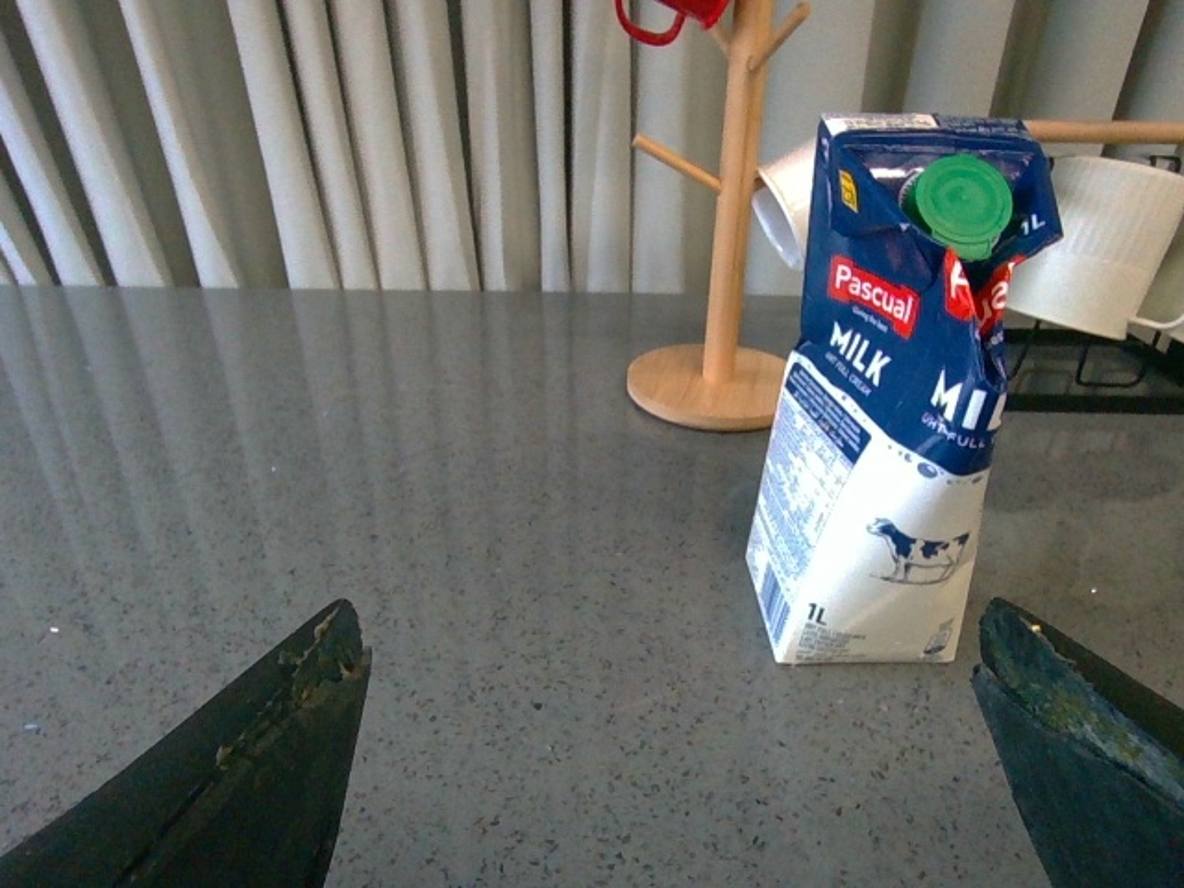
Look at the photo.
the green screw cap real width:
0.03 m
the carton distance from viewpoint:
0.24 m
